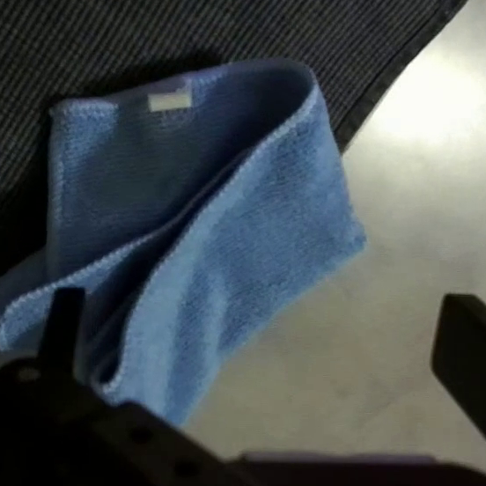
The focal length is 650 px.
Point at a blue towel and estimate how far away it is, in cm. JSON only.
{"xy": [203, 223], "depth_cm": 21.9}
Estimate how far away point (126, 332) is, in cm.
20.4
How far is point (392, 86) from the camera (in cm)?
27.2
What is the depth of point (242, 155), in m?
0.215
